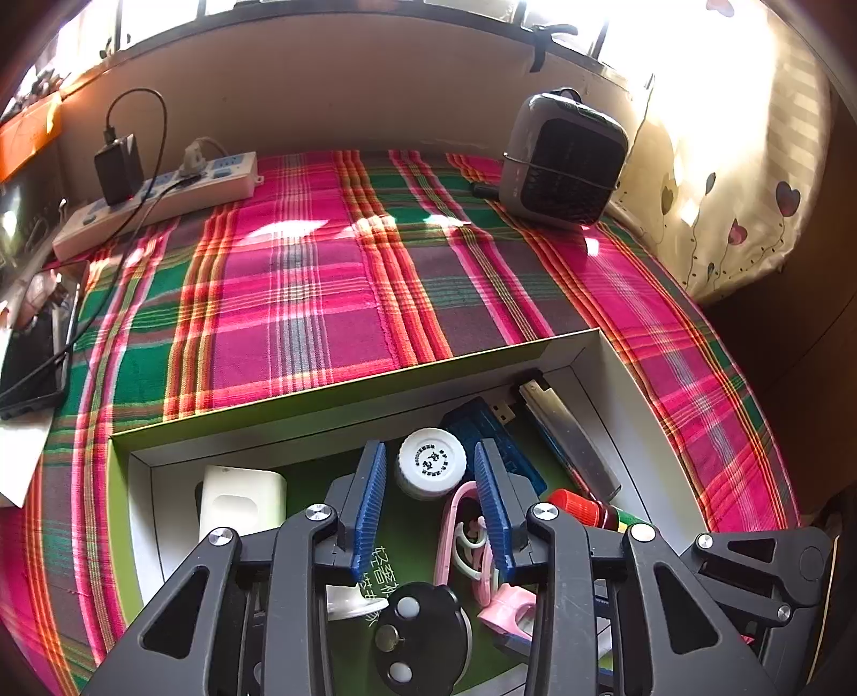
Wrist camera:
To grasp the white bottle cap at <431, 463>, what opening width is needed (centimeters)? 3.0 centimeters.
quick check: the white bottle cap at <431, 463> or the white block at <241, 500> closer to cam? The white block.
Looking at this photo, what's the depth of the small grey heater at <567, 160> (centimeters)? 23.9 centimeters.
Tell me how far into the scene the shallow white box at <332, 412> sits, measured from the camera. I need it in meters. 0.128 meters.
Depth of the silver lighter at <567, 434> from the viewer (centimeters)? 15.1 centimeters.
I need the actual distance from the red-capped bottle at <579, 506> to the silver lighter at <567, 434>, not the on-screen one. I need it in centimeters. 4.6 centimeters.
